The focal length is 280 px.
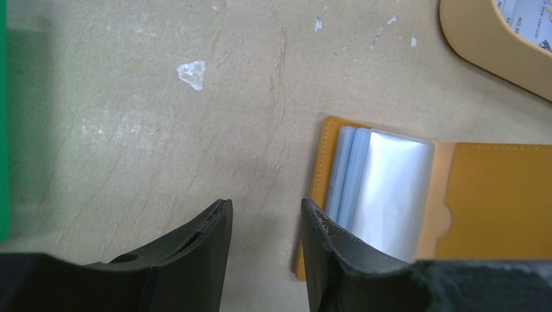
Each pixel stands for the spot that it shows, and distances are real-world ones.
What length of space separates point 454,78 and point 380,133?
0.273 feet

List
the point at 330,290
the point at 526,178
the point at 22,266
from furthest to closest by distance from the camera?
the point at 526,178
the point at 330,290
the point at 22,266

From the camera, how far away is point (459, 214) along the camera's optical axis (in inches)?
7.07

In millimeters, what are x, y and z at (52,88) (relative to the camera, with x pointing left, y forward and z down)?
(117, 147, -35)

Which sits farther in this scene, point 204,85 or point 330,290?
point 204,85

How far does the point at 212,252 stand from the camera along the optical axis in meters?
0.11

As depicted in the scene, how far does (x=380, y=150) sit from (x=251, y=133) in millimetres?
80

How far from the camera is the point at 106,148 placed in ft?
0.50

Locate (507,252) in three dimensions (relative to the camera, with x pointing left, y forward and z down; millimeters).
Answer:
(-125, 148, 52)

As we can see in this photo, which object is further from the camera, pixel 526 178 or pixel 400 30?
pixel 400 30

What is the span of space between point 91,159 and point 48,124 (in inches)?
1.07

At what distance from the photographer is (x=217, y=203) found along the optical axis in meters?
0.13

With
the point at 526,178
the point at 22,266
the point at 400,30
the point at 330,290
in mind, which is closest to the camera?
the point at 22,266

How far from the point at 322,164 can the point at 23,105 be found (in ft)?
0.54

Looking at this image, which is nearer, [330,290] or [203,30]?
[330,290]

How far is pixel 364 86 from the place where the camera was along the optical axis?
0.19 m

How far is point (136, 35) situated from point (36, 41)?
0.05m

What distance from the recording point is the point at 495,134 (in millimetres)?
210

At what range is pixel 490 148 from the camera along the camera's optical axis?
0.551 feet

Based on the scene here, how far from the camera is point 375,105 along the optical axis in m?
0.19

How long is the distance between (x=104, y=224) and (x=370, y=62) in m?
0.19

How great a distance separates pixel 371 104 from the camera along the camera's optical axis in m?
0.19

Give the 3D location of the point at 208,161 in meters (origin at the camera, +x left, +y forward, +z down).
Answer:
(0.039, 0.164, 0.003)
